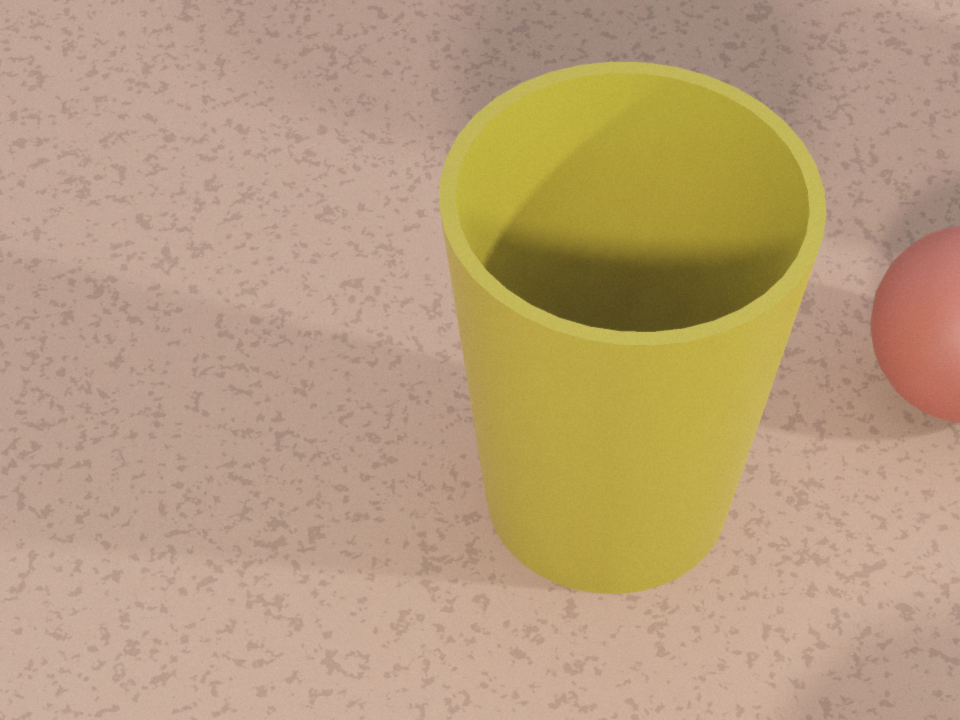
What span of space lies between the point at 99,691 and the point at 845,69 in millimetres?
231

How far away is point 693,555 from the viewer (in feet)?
1.96

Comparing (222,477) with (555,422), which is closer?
(555,422)

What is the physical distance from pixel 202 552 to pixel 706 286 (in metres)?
0.11

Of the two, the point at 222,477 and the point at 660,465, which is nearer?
the point at 660,465

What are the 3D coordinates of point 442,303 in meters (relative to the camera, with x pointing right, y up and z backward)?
(-0.008, 0.012, -0.647)

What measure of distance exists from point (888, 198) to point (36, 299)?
0.610ft

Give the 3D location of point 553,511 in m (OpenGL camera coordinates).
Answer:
(0.014, -0.029, -0.578)

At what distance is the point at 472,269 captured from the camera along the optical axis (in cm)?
53.6

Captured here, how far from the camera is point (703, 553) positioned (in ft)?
1.98

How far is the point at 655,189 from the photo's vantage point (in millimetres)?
586

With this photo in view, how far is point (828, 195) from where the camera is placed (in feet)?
2.20

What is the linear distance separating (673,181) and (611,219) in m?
0.02

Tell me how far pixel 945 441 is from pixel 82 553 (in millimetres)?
176

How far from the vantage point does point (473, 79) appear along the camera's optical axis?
2.264ft

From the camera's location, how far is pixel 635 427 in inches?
21.57

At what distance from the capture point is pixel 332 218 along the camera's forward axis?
0.66 m

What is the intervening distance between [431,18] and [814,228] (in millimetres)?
182

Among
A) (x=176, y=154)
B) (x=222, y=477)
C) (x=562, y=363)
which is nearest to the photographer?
(x=562, y=363)

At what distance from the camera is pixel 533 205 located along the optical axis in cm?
58.3

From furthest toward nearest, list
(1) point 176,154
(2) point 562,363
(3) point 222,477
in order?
(1) point 176,154 > (3) point 222,477 > (2) point 562,363

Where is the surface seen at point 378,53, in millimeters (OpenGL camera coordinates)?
(-23, 70, -695)

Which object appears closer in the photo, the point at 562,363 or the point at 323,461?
the point at 562,363
